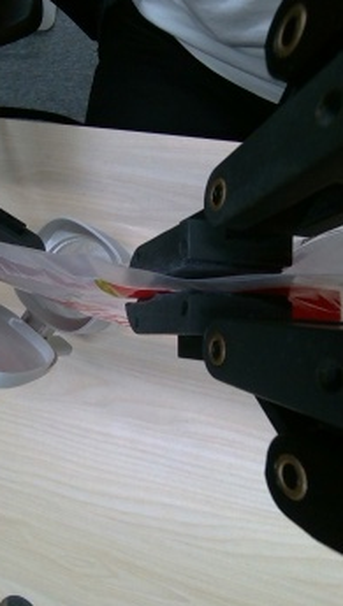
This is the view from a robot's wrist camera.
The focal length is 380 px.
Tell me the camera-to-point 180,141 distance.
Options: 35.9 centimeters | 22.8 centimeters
35.9 centimeters
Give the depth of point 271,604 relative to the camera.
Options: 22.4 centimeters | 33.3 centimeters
33.3 centimeters
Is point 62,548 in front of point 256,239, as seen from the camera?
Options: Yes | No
No
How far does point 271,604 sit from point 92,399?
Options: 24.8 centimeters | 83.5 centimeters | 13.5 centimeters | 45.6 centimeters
24.8 centimeters
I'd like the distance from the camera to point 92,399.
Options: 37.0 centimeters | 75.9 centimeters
37.0 centimeters
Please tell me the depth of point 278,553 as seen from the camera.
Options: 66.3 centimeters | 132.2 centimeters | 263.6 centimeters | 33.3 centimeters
33.3 centimeters
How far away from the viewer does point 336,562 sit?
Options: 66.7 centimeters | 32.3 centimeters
32.3 centimeters
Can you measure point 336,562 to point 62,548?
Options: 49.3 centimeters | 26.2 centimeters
26.2 centimeters
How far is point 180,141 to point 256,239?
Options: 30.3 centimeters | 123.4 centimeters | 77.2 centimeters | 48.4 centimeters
30.3 centimeters
